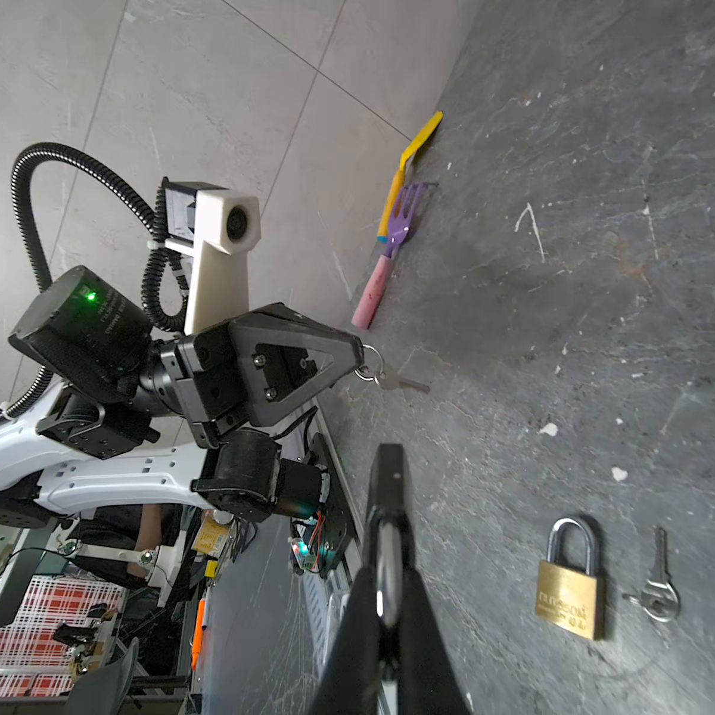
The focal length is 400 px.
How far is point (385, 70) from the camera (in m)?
0.673
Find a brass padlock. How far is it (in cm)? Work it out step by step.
Pixel: (569, 597)
Edge pixels: (539, 574), (599, 579)
Size in pixels = √((599 − 539)² + (579 − 574)²) = 60 px
Physical size ≈ 3.1 cm
Distance = focal length × physical size ÷ size in pixels = 400 × 3.1 ÷ 60 = 20.7 cm
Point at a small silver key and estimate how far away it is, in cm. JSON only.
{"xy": [657, 599], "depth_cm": 18.2}
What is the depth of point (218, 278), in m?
0.252
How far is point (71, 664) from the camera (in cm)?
257.4
